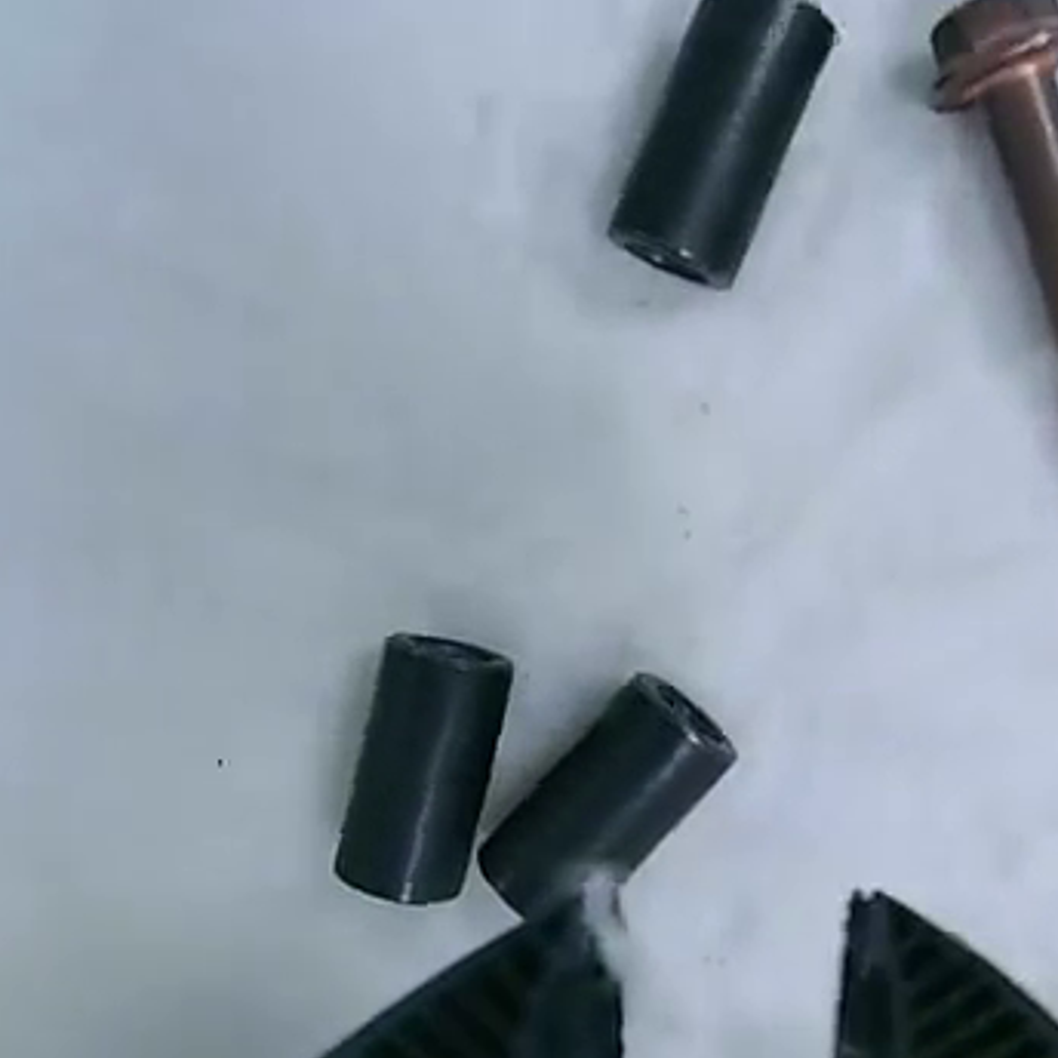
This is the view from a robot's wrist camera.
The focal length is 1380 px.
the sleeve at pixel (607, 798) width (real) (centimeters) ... 1.7
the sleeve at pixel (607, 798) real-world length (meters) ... 0.037
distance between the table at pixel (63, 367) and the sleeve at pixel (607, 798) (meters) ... 0.100
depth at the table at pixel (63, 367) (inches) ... 7.8
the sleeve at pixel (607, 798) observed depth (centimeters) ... 18.2
